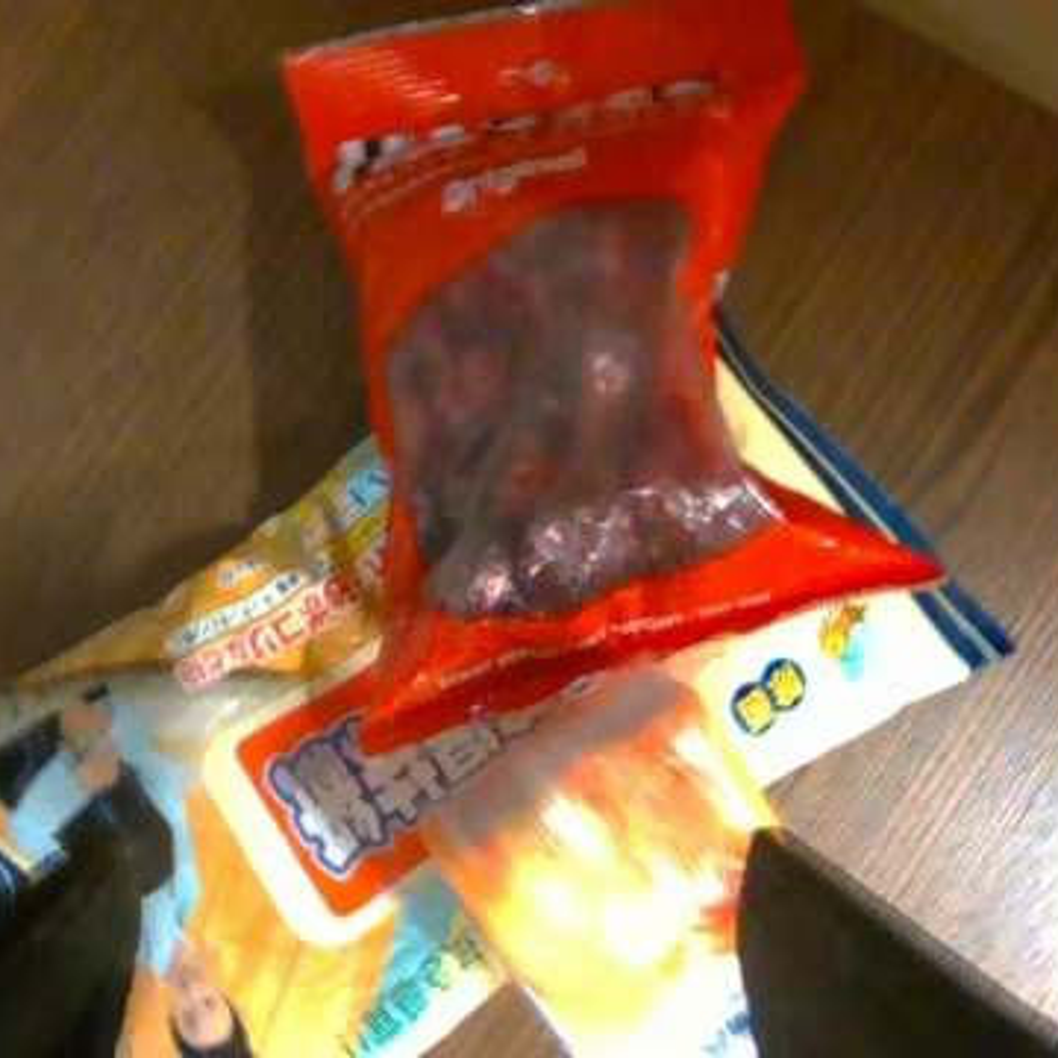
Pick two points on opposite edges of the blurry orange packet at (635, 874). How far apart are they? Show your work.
Actual span ≈ 5.0 cm
Opposite edges: (503, 962), (750, 798)
Span in pixels = √((750 − 503)² + (962 − 798)²) = 296 px
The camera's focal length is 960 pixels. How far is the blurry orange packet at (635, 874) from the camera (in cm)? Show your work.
Depth = focal length × actual span / span in pixels = 960 × 5.0 / 296 = 16.2 cm
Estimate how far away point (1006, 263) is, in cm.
25.0
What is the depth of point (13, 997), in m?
0.065
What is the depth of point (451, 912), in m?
0.191
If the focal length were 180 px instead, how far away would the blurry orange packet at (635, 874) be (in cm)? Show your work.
Depth = focal length × actual span / span in pixels = 180 × 5.0 / 296 = 3.0 cm
